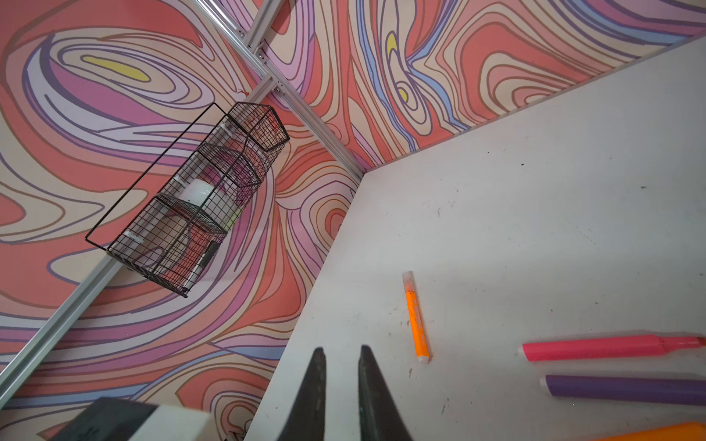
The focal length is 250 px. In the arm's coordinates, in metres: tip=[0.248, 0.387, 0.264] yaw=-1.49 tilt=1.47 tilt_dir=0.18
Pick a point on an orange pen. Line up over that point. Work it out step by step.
Orange pen: pixel (415, 317)
Going straight down, the gripper lands: below the image
Gap right in the image: about -0.068 m
Gap up in the image: about 0.169 m
Image right, in the arm's axes = (cos(yaw), sin(yaw)) = (cos(-1.49), sin(-1.49)) = (0.081, -0.997)
Image up, in the arm's axes = (-sin(yaw), cos(yaw)) = (0.997, 0.081)
Move = gap right * image right + gap up * image up = -0.068 * (0.081, -0.997) + 0.169 * (0.997, 0.081) = (0.163, 0.081) m
New position = tip + move = (0.248, 0.387) + (0.163, 0.081) = (0.411, 0.468) m
Length of the move = sqrt(0.163^2 + 0.081^2) = 0.182 m
Lined up before moving (within 0.02 m)? 0.182 >= 0.02, so no
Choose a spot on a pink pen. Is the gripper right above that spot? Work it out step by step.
Pink pen: pixel (582, 350)
Going straight down, the gripper lands: below the image
Gap right in the image: about 0.077 m
Gap up in the image: about 0.070 m
Image right, in the arm's axes = (cos(yaw), sin(yaw)) = (cos(-1.49), sin(-1.49)) = (0.081, -0.997)
Image up, in the arm's axes = (-sin(yaw), cos(yaw)) = (0.997, 0.081)
Move = gap right * image right + gap up * image up = 0.077 * (0.081, -0.997) + 0.070 * (0.997, 0.081) = (0.076, -0.071) m
New position = tip + move = (0.248, 0.387) + (0.076, -0.071) = (0.324, 0.316) m
Length of the move = sqrt(0.076^2 + (-0.071)^2) = 0.104 m
Lined up (within 0.02 m)? 0.104 >= 0.02, so no
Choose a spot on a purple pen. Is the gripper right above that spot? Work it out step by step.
Purple pen: pixel (604, 388)
Going straight down, the gripper lands: below the image
Gap right in the image: about 0.072 m
Gap up in the image: about 0.042 m
Image right, in the arm's axes = (cos(yaw), sin(yaw)) = (cos(-1.49), sin(-1.49)) = (0.081, -0.997)
Image up, in the arm's axes = (-sin(yaw), cos(yaw)) = (0.997, 0.081)
Move = gap right * image right + gap up * image up = 0.072 * (0.081, -0.997) + 0.042 * (0.997, 0.081) = (0.048, -0.068) m
New position = tip + move = (0.248, 0.387) + (0.048, -0.068) = (0.296, 0.319) m
Length of the move = sqrt(0.048^2 + (-0.068)^2) = 0.083 m
Lined up (within 0.02 m)? 0.083 >= 0.02, so no
